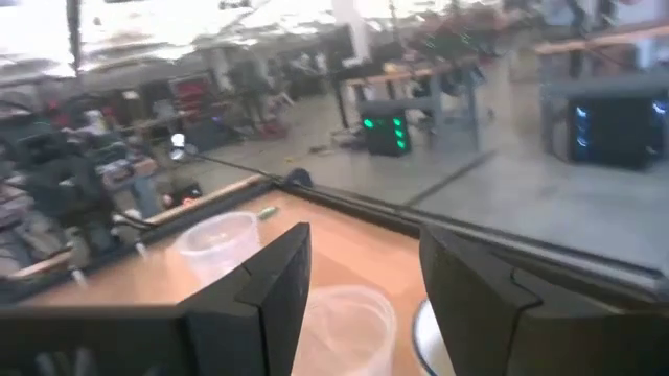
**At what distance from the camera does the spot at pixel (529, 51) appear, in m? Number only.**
2.7

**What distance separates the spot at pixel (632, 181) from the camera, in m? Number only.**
2.1

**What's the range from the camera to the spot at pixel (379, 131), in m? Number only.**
3.4

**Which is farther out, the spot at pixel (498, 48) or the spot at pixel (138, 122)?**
spot at pixel (138, 122)

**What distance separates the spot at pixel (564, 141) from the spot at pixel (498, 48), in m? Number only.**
0.9

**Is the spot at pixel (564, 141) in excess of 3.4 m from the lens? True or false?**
false

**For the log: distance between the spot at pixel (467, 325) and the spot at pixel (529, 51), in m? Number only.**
3.3

